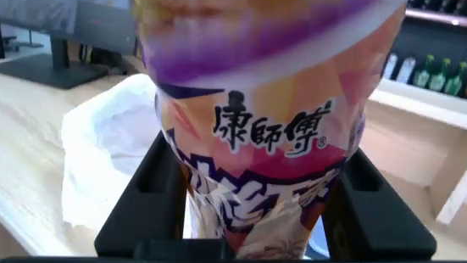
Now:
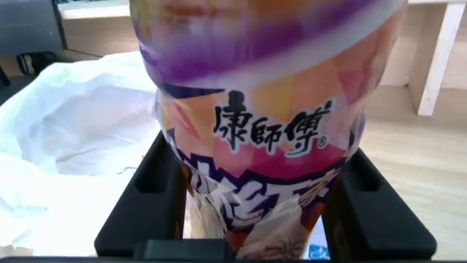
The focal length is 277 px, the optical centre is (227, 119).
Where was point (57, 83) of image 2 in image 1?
[136, 92]
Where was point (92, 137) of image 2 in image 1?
[141, 144]
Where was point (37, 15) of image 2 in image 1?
[122, 21]
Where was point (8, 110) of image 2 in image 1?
[97, 103]
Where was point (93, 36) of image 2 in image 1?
hidden
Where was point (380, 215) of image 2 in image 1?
on the gripper
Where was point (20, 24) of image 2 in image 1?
[105, 23]
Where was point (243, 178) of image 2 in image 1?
on the gripper
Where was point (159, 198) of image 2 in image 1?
on the gripper
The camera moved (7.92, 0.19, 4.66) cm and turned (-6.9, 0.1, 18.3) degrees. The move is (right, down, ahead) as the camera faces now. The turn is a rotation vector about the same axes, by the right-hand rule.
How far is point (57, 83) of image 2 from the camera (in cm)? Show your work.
In image 1: (136, 92)
Lens distortion: small
With the camera's turn undone = (136, 92) rotated by (6.9, -0.1, -18.3) degrees = (125, 89)
Disparity in x = 125 - 57 = 68 px
Pixels from centre = 125 - 227 = -102 px
Depth = (focal length * move right - pixels from centre * move ahead) / disparity = (277 * 7.92 - (-102) * 4.66) / 68 = (2193.84 - (-475.32)) / 68 = 2669.16 / 68 = 39.3 cm
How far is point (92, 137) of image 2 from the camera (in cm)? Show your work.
In image 1: (141, 144)
Lens distortion: small
With the camera's turn undone = (141, 144) rotated by (6.9, -0.1, -18.3) degrees = (148, 137)
Disparity in x = 148 - 92 = 56 px
Pixels from centre = 148 - 227 = -79 px
Depth = (focal length * move right - pixels from centre * move ahead) / disparity = (277 * 7.92 - (-79) * 4.66) / 56 = (2193.84 - (-368.14)) / 56 = 2561.98 / 56 = 45.7 cm
